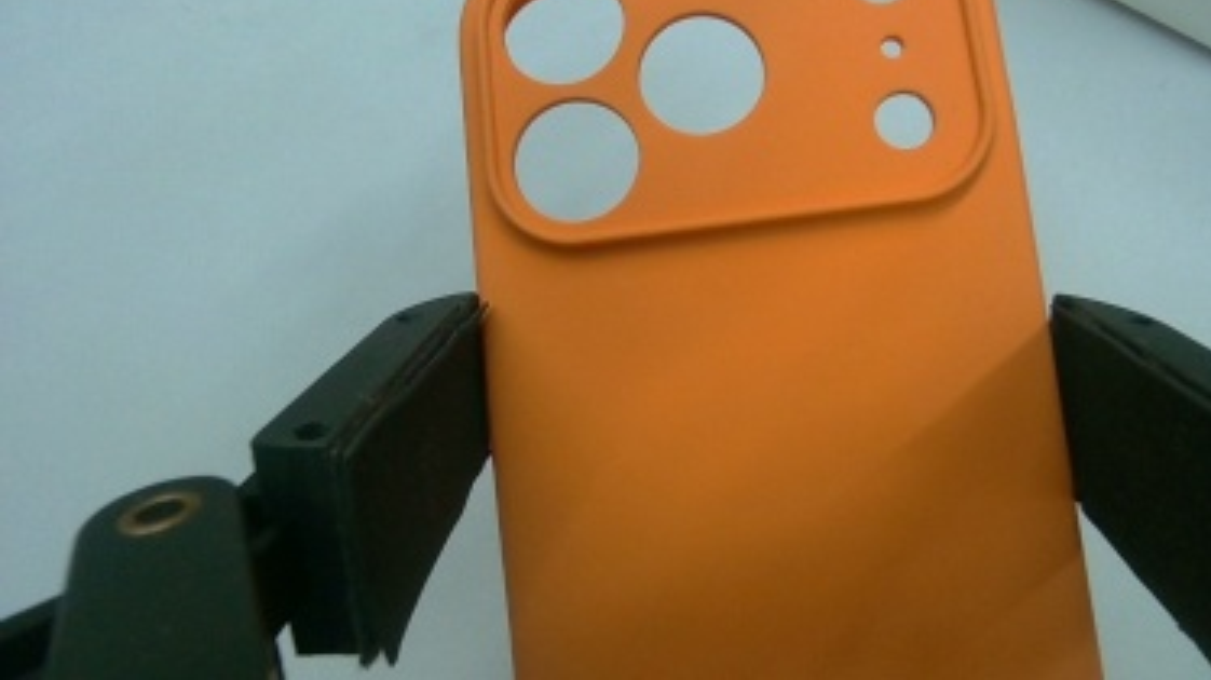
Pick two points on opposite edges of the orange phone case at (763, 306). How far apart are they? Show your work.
Real size ≈ 6.7 cm
Endpoints: (487, 335), (1038, 279)
Size in pixels = √((1038 - 487)² + (335 - 279)²) = 554 px
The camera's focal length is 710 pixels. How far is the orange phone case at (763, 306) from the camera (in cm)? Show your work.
Depth = focal length · real size / size in pixels = 710 · 6.7 / 554 = 8.6 cm
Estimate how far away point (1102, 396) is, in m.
0.08
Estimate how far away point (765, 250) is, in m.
0.08
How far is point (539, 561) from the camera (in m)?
0.09
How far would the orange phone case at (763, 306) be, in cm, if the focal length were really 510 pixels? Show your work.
Depth = focal length · real size / size in pixels = 510 · 6.7 / 554 = 6.2 cm
